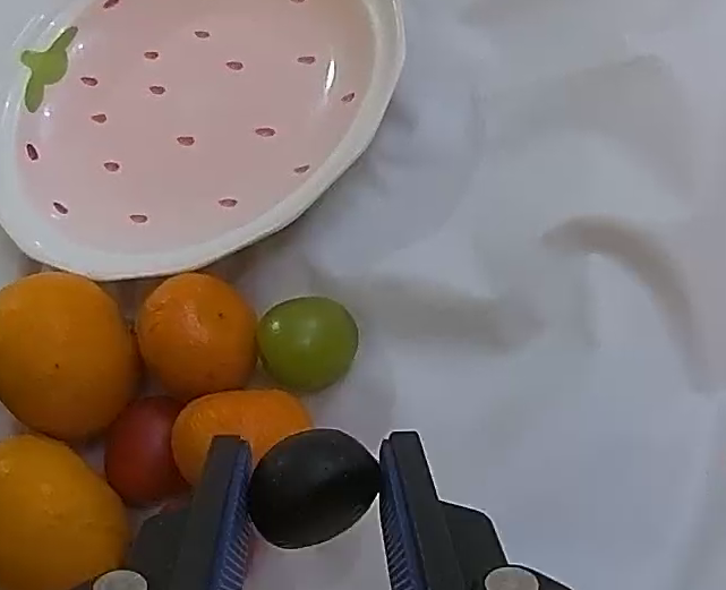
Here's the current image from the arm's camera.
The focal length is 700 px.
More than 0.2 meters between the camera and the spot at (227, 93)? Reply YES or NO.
YES.
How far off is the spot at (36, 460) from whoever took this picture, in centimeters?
20 centimeters from the camera.
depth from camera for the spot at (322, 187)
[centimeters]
About 24 centimeters from the camera.
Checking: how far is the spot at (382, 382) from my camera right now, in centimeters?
Somewhere near 23 centimeters.
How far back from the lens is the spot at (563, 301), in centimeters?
Somewhere near 21 centimeters.
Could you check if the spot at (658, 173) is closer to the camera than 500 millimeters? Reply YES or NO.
YES.
